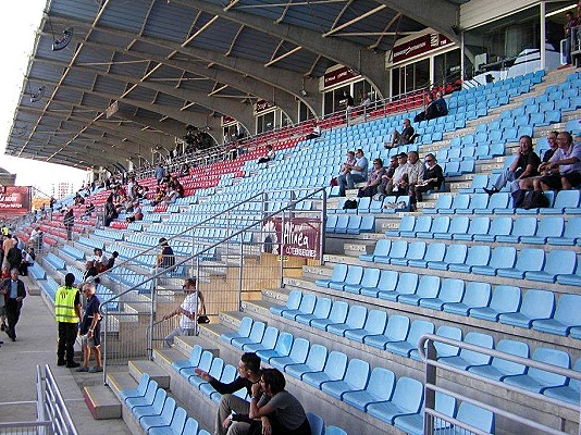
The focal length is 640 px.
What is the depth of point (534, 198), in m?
7.453
